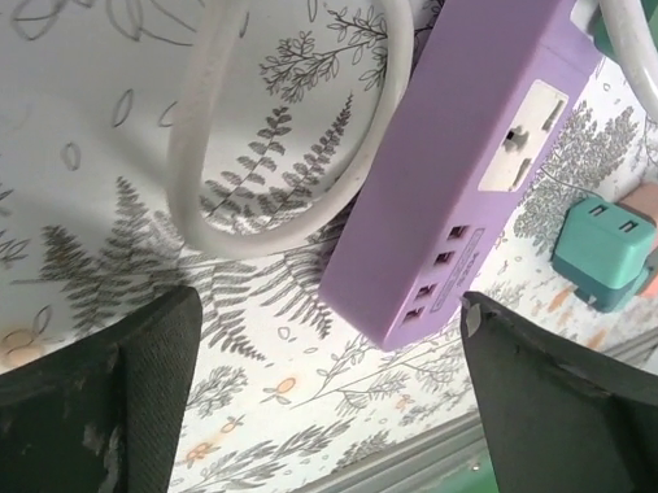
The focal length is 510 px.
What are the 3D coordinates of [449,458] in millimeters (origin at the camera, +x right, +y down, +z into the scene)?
(99, 174, 420)

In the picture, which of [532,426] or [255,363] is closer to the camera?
[532,426]

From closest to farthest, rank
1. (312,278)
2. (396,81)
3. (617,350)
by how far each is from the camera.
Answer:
(396,81)
(312,278)
(617,350)

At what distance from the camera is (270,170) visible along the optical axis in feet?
0.476

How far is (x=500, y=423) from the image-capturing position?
0.381 ft

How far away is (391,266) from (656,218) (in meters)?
0.233

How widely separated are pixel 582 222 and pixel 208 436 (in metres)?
0.220

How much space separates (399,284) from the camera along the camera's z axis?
15.8 centimetres

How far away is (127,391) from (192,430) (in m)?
0.104

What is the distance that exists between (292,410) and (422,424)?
142 mm

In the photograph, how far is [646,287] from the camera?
383 millimetres

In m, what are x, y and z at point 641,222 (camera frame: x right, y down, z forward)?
(0.167, -0.013, 0.270)

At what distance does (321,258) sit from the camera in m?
0.180

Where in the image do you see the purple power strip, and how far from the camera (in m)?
[473, 170], 0.140 m

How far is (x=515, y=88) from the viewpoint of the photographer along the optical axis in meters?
0.130

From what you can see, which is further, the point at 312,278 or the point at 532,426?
the point at 312,278

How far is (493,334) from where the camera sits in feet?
0.394

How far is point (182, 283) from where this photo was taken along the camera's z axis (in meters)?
0.150
